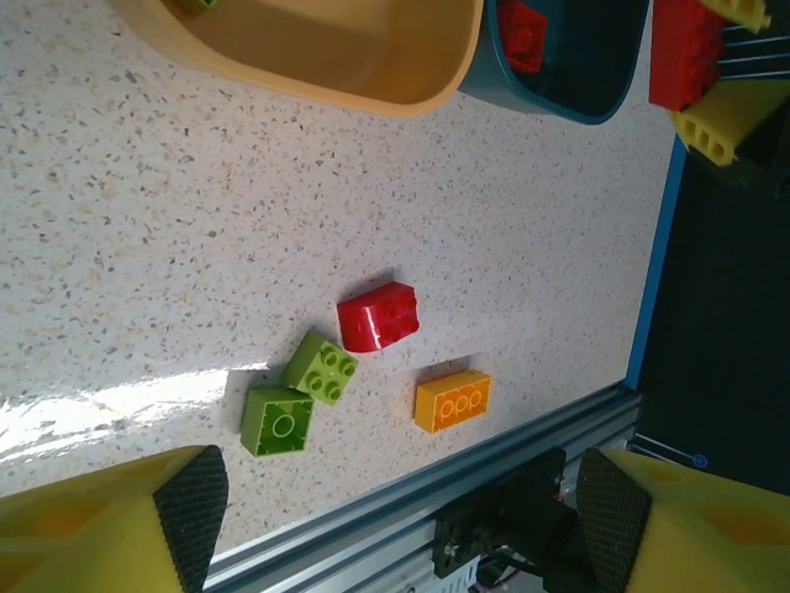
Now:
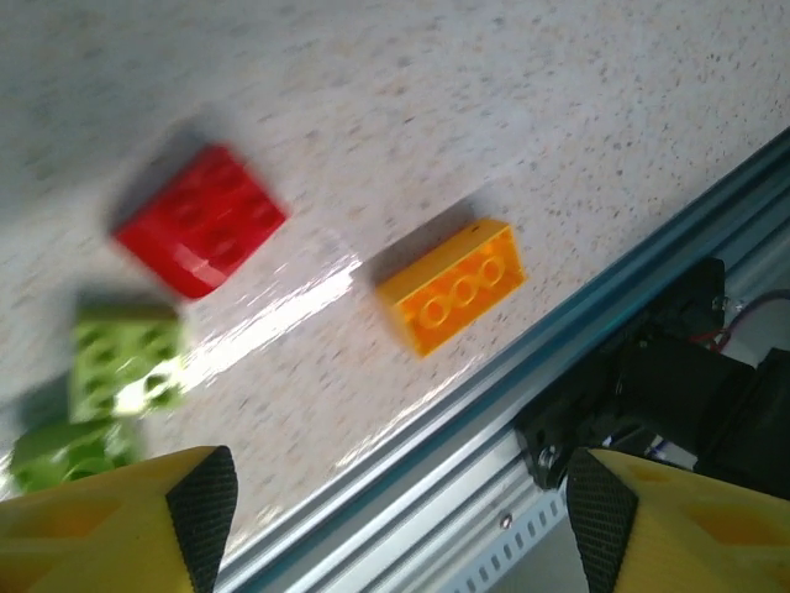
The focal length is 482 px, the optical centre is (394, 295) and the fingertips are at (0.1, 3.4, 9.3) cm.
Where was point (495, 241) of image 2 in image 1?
[483, 383]
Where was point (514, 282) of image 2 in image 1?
[481, 410]
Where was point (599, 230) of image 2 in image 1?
[514, 403]
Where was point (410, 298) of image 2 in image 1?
[441, 395]
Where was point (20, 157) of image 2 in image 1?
[331, 256]
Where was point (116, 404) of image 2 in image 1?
[317, 389]
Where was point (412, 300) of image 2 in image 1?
[441, 397]
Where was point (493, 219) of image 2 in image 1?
[479, 371]
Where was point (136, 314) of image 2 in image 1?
[339, 347]
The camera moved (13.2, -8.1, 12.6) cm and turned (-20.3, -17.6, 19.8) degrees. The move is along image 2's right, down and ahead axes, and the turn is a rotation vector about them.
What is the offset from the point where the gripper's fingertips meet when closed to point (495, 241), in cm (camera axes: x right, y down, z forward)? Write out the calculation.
In image 1: (483, 383)
Lens distortion: small
Without the rotation = (483, 383) rotated by (20.3, 17.6, -19.8) degrees = (649, 144)
Parallax in x = 649 - 495 = 154 px
Pixels from centre = 649 - 394 = 255 px
Depth = (focal length · move right - pixels from centre · move ahead) / parallax = (482 · 13.2 - 255 · 12.6) / 154 = (6362.4 - 3213) / 154 = 3149.4 / 154 = 20.5 cm
Right of the camera = (x - centre x) · depth / focal length = (495 - 394) · 20.5 / 482 = 4.3 cm
Down from the camera = (y - centre y) · depth / focal length = (241 - 295) · 20.5 / 482 = -2.3 cm
From the fingertips = (right, down, depth) - fingertips = (4.3, -2.3, 20.5) - (0.1, 3.4, 9.3) = (4.2, -5.7, 11.2) cm
If I closed now, would that point be between the fingertips? no
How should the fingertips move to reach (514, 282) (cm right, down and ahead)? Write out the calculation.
In image 1: (481, 410)
Lens distortion: small
Without the rotation = (481, 410) rotated by (20.3, 17.6, -19.8) degrees = (653, 174)
Parallax in x = 653 - 514 = 139 px
Pixels from centre = 653 - 394 = 259 px
Depth = (focal length · move right - pixels from centre · move ahead) / parallax = (482 · 13.2 - 259 · 12.6) / 139 = (6362.4 - 3263.4) / 139 = 3099 / 139 = 22.3 cm
Right of the camera = (x - centre x) · depth / focal length = (514 - 394) · 22.3 / 482 = 5.6 cm
Down from the camera = (y - centre y) · depth / focal length = (282 - 295) · 22.3 / 482 = -0.6 cm
From the fingertips = (right, down, depth) - fingertips = (5.6, -0.6, 22.3) - (0.1, 3.4, 9.3) = (5.5, -4.0, 13.0) cm
If I closed now, would that point be between the fingertips? no
